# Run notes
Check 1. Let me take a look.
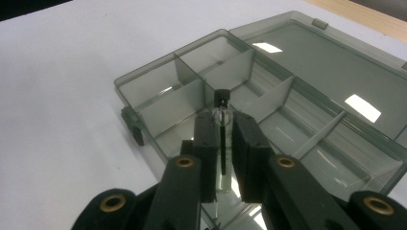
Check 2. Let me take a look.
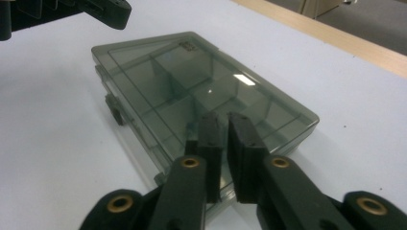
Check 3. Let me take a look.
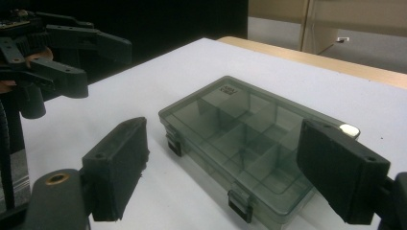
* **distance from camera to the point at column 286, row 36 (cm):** 220.2
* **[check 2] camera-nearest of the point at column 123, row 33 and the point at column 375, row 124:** point at column 375, row 124
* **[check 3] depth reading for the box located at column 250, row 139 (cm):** 25.5
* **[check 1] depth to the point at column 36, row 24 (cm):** 32.1
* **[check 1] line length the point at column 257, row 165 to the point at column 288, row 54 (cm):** 22.4
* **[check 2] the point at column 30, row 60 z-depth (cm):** 33.2
